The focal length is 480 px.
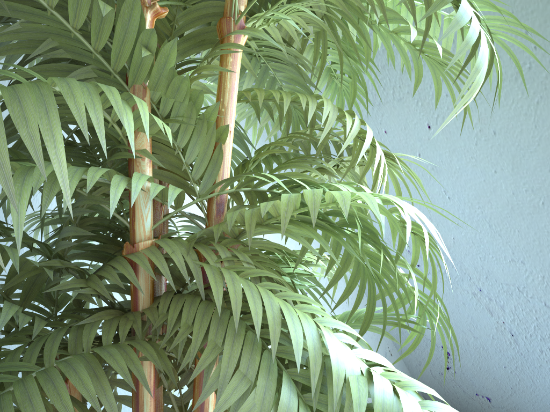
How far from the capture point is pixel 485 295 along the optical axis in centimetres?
167

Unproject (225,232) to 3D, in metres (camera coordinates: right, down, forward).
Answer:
(-0.05, 0.03, 0.53)

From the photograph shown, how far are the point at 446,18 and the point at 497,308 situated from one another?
1.26 metres

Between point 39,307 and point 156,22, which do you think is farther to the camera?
point 39,307

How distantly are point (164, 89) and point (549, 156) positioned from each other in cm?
107

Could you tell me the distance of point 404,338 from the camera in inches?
87.9

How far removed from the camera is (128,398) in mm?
580

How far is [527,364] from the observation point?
174 centimetres

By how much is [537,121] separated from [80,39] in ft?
3.60

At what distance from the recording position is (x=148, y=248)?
0.49 meters

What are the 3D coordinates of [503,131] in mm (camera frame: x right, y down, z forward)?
(596, -195, 1242)

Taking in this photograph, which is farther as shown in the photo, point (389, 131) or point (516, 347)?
point (516, 347)

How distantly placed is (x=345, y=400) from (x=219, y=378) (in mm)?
105

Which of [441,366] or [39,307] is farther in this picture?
[441,366]

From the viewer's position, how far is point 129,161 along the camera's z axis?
0.50 meters

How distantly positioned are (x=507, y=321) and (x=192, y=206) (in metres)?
1.19

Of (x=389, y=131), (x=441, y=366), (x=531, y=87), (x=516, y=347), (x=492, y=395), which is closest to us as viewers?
(x=531, y=87)

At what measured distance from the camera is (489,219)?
1.45 metres

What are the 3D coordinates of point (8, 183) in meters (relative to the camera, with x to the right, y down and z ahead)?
(-0.15, -0.01, 0.27)

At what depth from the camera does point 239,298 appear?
0.41 meters

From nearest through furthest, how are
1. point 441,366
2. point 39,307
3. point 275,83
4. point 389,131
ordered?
point 39,307, point 275,83, point 389,131, point 441,366

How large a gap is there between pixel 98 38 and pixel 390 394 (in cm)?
40

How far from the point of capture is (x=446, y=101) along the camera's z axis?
1.30 metres
